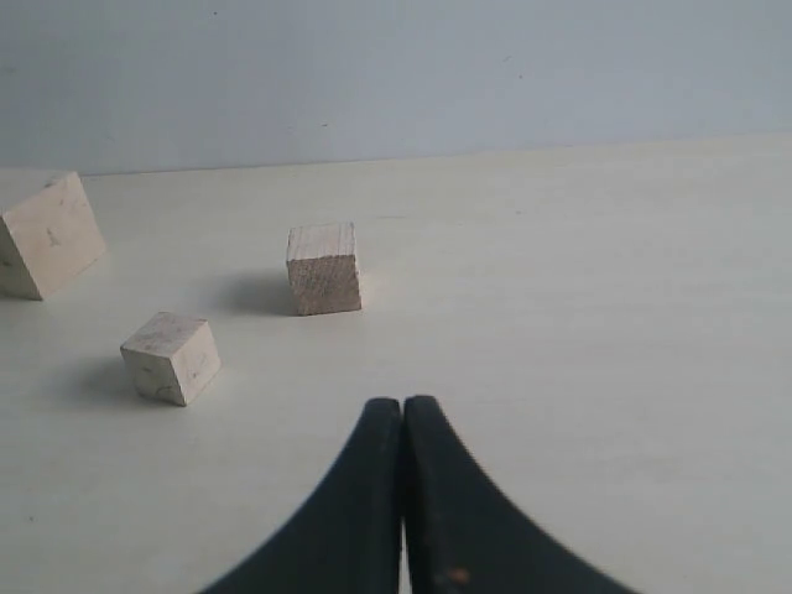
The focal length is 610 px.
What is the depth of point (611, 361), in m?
0.39
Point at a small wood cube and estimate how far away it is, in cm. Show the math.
Location: (51, 238)
Opposite edges: (53, 171), (53, 291)
Apparent span = 291 - 171 = 120 px
True span ≈ 10.1 cm
Distance = focal length * true span / apparent span = 610 * 10.1 / 120 = 51.3 cm
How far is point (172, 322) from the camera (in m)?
0.39
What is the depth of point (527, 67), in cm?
63.3
